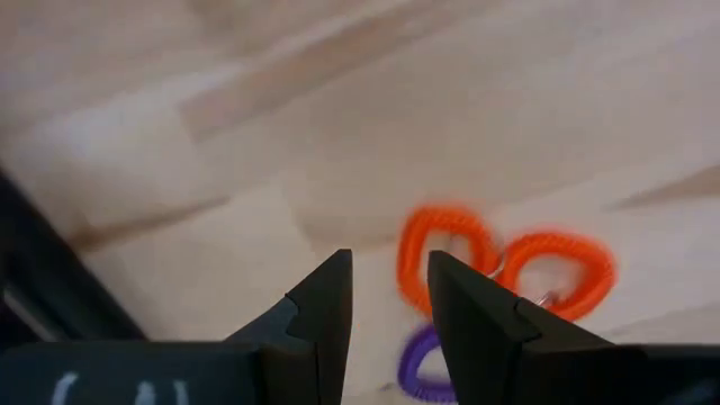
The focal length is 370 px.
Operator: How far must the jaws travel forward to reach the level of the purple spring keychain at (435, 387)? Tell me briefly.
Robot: 7.2 cm.
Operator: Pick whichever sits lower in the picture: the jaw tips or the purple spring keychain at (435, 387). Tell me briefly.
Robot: The purple spring keychain at (435, 387) is lower in the picture.
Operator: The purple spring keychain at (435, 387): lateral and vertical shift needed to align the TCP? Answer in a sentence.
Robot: Move the gripper 3.4 cm to the right and 12.2 cm down.
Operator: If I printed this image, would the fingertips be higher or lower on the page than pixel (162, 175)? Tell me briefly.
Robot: The fingertips are lower in the image.
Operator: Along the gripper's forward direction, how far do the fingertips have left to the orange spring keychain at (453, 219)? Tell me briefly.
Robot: 5.8 cm or so.
